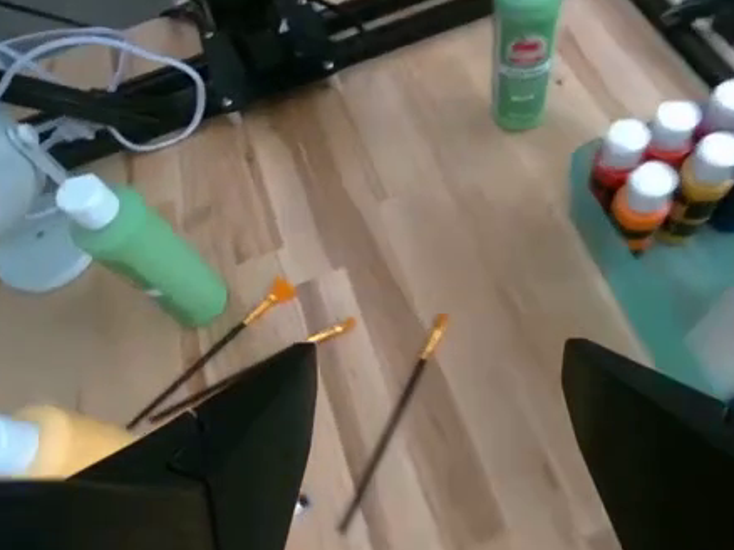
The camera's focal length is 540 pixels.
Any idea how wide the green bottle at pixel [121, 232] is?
It's about 4.4 centimeters across.

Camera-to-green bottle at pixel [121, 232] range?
I'd estimate 33.2 centimeters.

